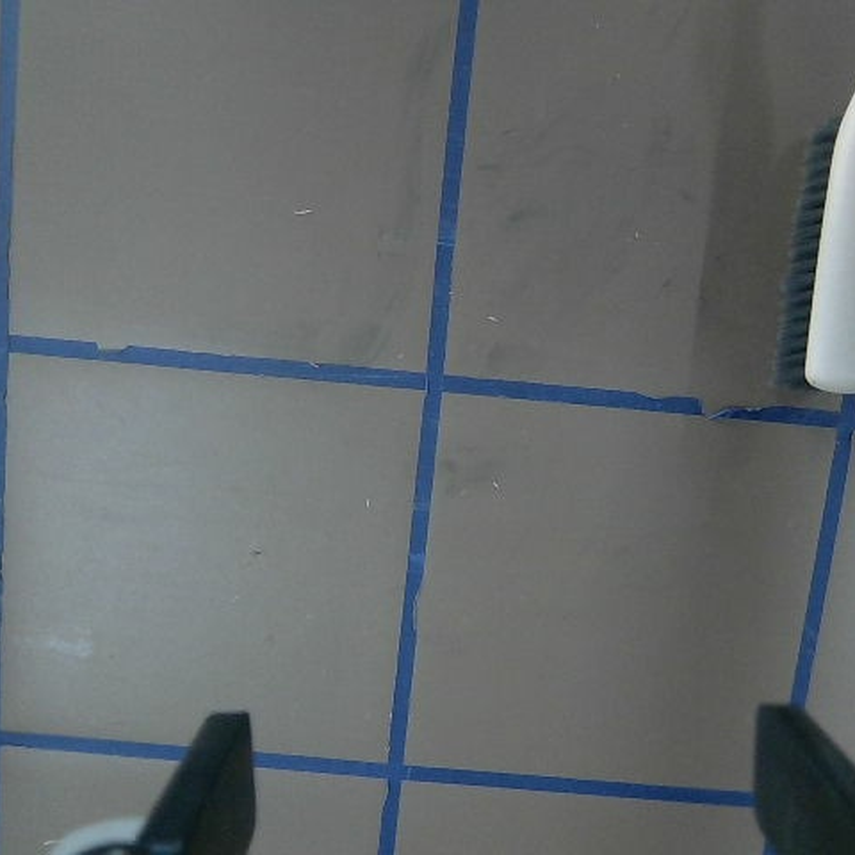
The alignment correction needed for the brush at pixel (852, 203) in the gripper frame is 18.7cm right and 14.2cm up.
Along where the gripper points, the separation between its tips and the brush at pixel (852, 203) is 25.9cm.
